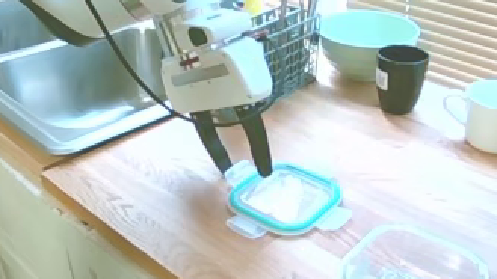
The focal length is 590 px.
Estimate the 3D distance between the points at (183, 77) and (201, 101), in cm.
4.5
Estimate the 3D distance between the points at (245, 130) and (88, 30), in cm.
21.8
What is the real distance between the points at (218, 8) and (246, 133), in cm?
16.0
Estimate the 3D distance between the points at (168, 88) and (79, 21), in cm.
20.3
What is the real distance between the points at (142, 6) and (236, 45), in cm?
11.6
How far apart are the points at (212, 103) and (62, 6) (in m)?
0.216
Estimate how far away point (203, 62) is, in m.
0.738
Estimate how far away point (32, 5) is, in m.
0.621
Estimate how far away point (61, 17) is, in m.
0.641
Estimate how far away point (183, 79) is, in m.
0.796
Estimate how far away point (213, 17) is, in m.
0.717
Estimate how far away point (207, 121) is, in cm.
81.2
